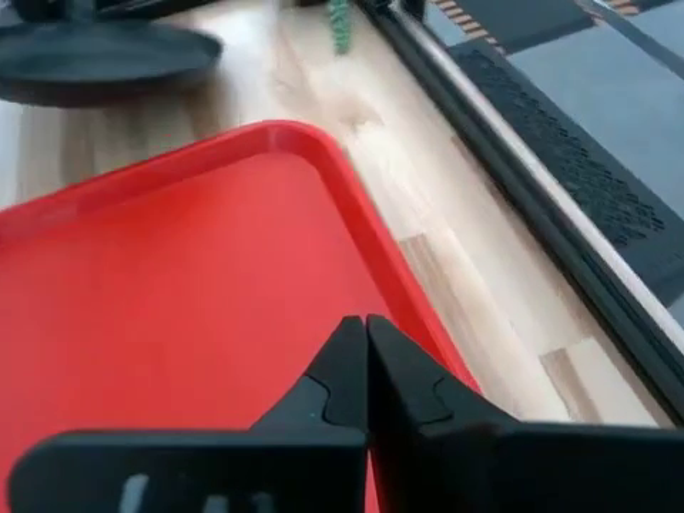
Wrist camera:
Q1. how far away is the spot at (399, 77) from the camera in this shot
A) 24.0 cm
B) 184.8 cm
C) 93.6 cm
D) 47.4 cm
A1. D

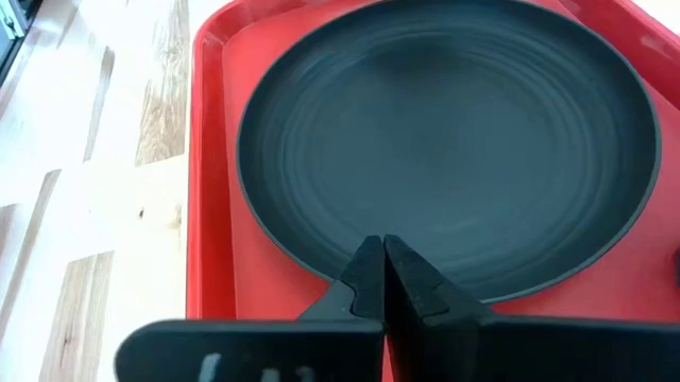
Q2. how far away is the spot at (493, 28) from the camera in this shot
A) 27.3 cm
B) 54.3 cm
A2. A

